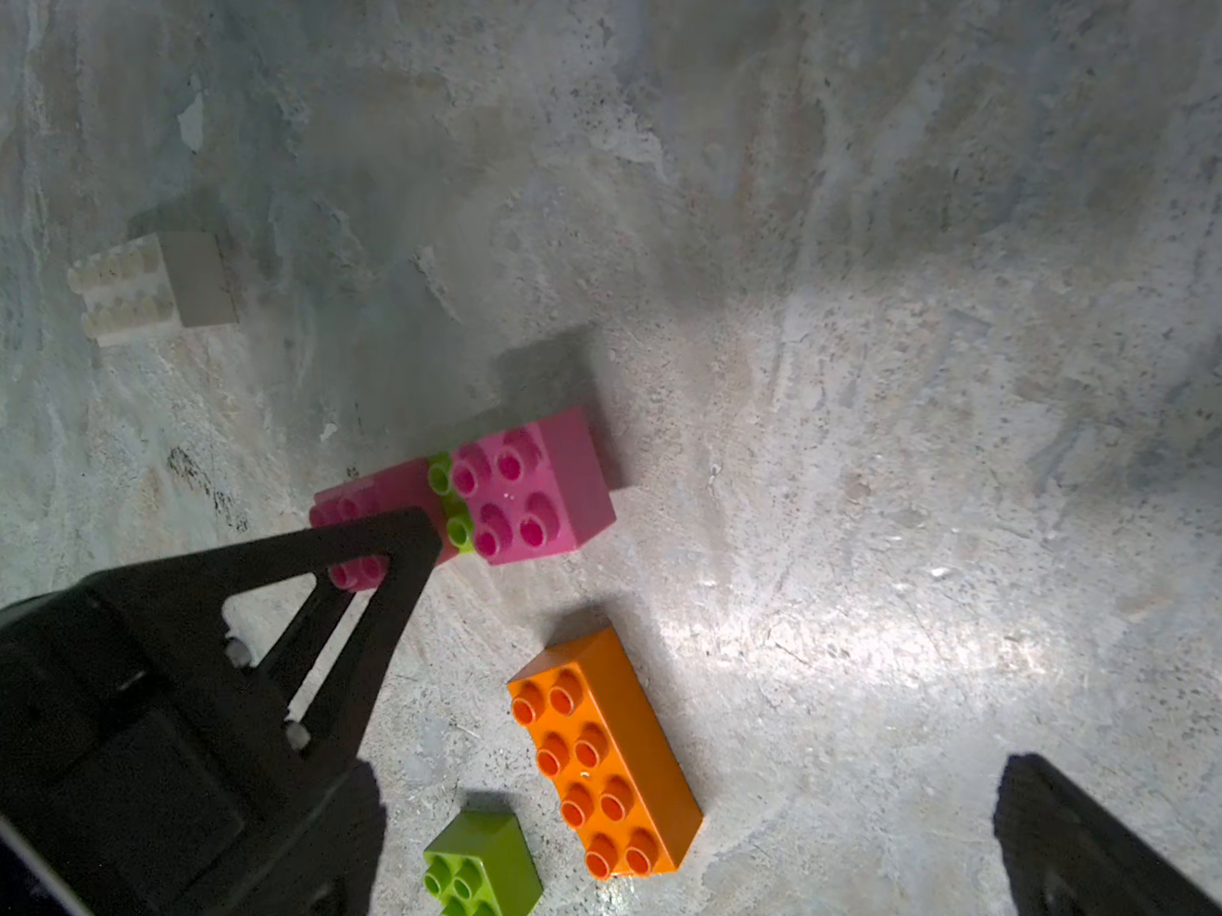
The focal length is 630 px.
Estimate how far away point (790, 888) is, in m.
0.188
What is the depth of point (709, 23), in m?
0.146
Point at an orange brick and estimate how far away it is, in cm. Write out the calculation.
Pixel: (610, 765)
Opposite edges: (555, 786), (663, 735)
Span in the image = √((663 − 555)² + (786 − 735)²) = 119 px
Physical span ≈ 3.7 cm
Distance = focal length × physical span ÷ span in the image = 630 × 3.7 ÷ 119 = 19.6 cm
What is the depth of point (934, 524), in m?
0.146
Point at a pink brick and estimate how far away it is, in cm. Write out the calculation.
Pixel: (529, 483)
Opposite edges: (471, 512), (600, 470)
Span in the image = √((600 − 471)² + (512 − 470)²) = 136 px
Physical span ≈ 3.8 cm
Distance = focal length × physical span ÷ span in the image = 630 × 3.8 ÷ 136 = 17.6 cm
